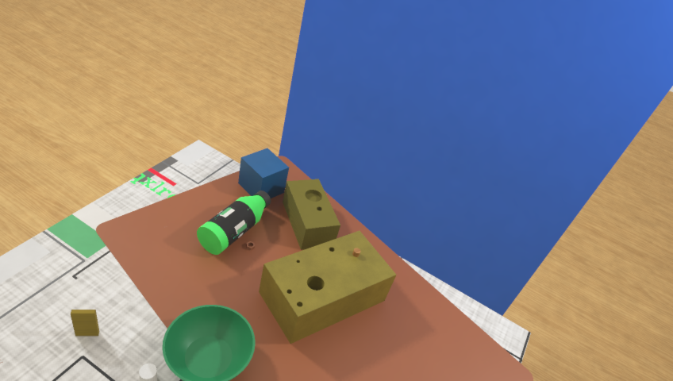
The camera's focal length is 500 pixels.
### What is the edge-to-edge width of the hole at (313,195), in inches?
Approximately 1.2 inches.

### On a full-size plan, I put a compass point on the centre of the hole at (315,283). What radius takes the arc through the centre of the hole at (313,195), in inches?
Approximately 8.0 inches.

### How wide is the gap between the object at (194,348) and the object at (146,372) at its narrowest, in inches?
Approximately 0.5 inches.

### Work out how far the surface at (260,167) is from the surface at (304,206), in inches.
Approximately 4.4 inches.

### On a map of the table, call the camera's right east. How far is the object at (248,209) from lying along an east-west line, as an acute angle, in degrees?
Approximately 58 deg.

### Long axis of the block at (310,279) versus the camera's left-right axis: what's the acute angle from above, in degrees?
Approximately 34 deg.

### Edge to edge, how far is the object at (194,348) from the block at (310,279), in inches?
Approximately 2.0 inches.

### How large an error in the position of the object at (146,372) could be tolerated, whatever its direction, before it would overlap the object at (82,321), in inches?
Approximately 3.3 inches.

